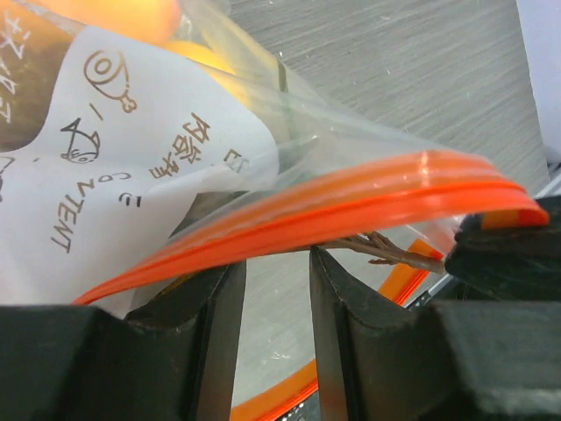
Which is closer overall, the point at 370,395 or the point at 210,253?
the point at 370,395

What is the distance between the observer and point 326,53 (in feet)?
1.03

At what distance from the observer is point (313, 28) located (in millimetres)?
305

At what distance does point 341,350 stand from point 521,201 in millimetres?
46

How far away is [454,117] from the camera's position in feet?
1.32

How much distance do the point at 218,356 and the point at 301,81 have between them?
264 millimetres

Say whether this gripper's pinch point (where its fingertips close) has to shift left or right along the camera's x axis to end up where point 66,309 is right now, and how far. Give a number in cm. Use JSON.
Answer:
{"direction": "left", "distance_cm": 1.9}

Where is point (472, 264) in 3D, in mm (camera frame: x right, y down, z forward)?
(43, 12, 77)

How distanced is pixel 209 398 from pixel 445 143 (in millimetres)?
400

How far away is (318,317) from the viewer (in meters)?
0.11

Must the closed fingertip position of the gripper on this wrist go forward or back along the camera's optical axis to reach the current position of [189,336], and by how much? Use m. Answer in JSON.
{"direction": "back", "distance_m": 0.089}

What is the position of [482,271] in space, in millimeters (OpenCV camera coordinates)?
(45, 13, 76)

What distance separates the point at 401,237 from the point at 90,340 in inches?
14.58

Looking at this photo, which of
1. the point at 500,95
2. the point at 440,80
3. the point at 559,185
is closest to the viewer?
the point at 440,80

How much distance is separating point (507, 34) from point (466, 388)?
1.826 ft

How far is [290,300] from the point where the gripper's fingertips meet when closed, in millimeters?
173

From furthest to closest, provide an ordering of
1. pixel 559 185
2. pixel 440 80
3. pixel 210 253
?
pixel 559 185, pixel 440 80, pixel 210 253

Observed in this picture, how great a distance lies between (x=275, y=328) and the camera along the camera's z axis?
12.00 inches

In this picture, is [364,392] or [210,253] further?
[210,253]

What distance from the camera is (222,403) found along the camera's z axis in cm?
9.5

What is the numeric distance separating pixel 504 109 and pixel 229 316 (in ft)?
1.62

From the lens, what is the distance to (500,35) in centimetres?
43.7

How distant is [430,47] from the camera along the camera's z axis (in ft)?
1.24

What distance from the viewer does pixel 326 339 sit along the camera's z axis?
0.09 metres

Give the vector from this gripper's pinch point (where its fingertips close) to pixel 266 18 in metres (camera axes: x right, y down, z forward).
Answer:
(-0.009, -0.178, 0.135)

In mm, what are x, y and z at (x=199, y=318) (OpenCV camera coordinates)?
(-17, 22, 71)

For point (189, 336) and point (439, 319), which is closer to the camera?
point (439, 319)
